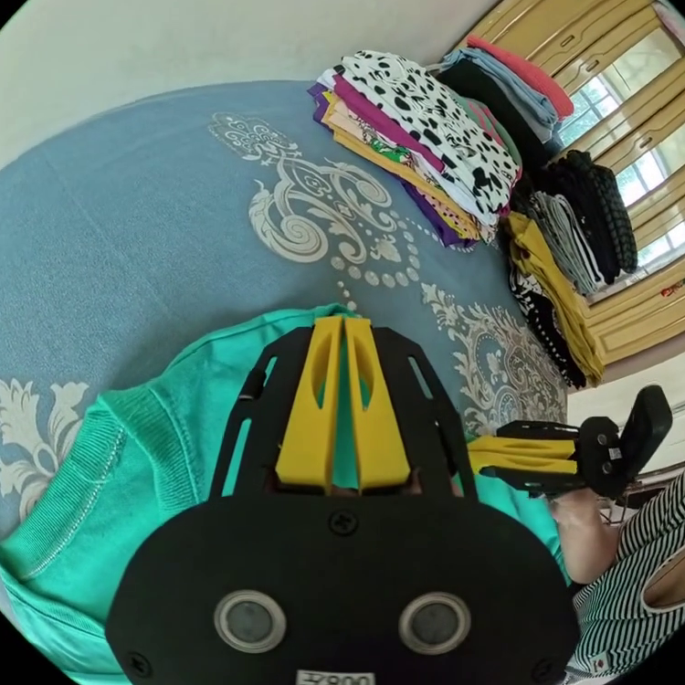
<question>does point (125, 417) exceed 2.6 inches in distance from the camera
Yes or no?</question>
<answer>yes</answer>
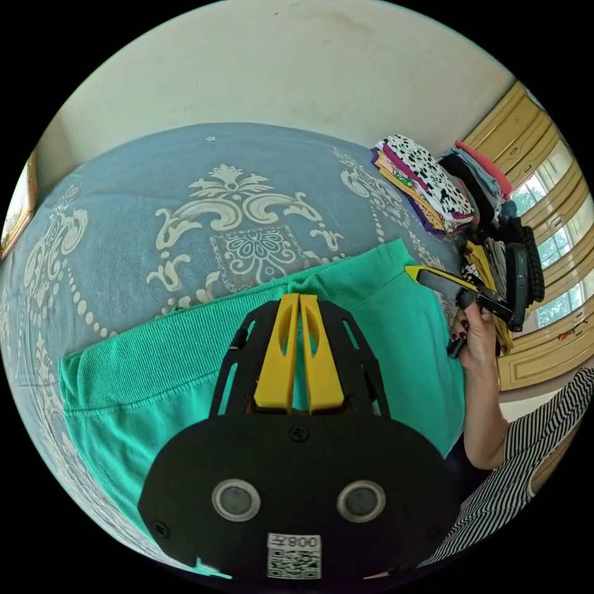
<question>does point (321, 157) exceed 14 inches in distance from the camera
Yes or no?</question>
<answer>yes</answer>
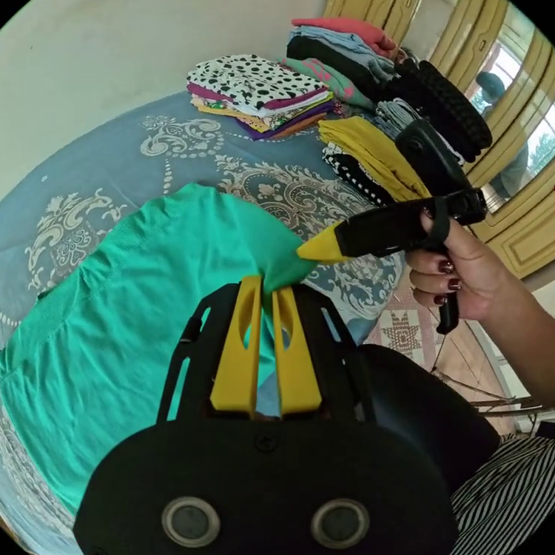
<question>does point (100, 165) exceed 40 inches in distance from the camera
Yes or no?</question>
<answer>no</answer>
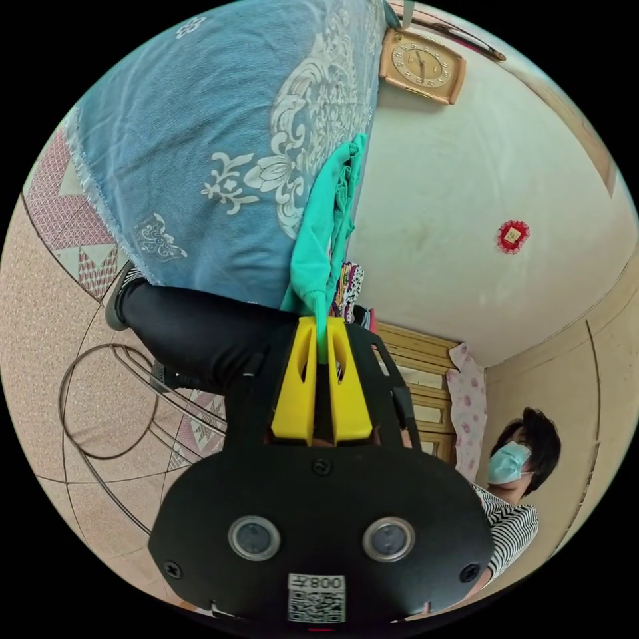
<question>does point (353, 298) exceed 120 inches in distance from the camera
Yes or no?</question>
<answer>no</answer>
